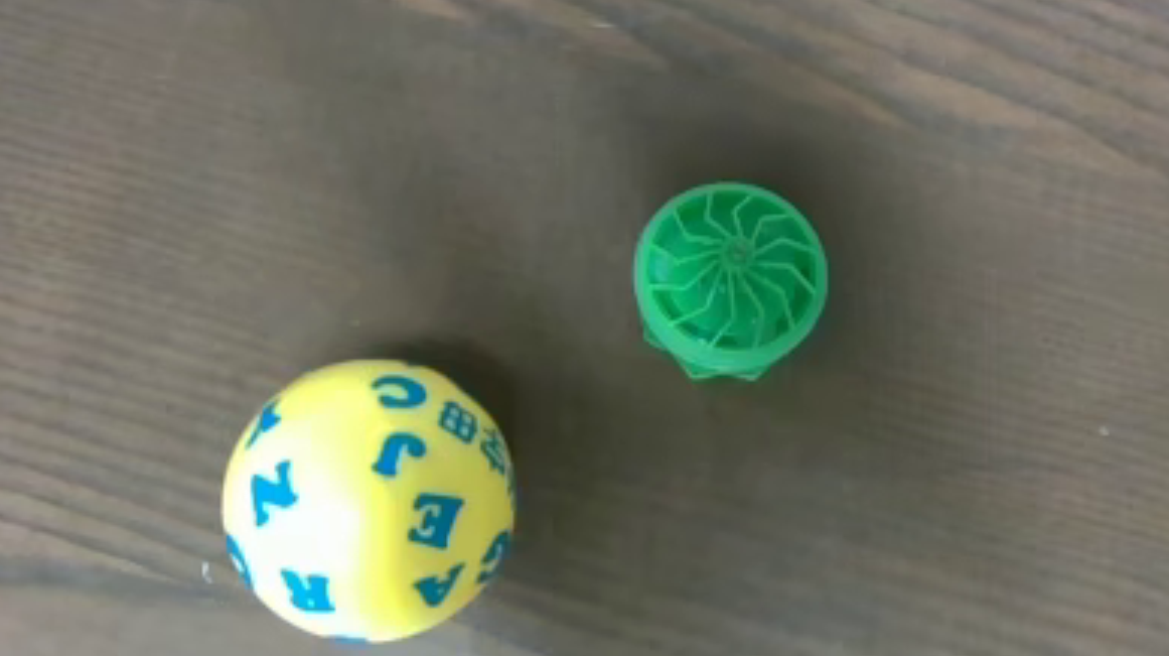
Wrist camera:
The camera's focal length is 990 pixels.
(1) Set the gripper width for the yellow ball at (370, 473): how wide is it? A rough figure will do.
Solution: 6 cm.
